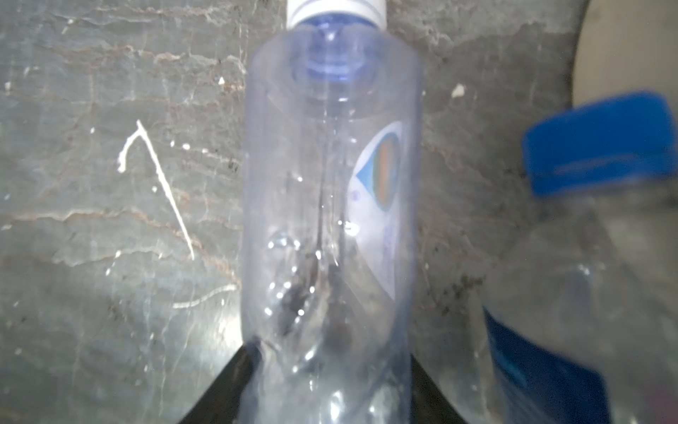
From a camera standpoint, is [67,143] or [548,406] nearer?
[548,406]

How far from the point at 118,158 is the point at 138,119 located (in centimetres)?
2.1

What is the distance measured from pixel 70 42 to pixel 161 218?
99 mm

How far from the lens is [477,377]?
0.104 m

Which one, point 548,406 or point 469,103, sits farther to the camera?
point 469,103

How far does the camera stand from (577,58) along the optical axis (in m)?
0.102

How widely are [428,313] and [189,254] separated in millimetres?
115

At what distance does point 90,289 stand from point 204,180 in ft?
0.255

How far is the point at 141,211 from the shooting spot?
0.117m

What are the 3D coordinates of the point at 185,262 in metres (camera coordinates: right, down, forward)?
(-0.067, 0.023, 0.115)

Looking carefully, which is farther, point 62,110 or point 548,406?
point 62,110

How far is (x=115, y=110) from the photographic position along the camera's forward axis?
119 mm

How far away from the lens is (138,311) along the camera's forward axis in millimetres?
116

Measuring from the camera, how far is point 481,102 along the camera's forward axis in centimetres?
10.7

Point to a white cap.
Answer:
[338, 10]

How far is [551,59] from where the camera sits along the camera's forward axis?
0.105m

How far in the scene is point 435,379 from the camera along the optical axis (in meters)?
0.105

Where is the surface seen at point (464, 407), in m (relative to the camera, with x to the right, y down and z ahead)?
(0.062, 0.081, 0.104)
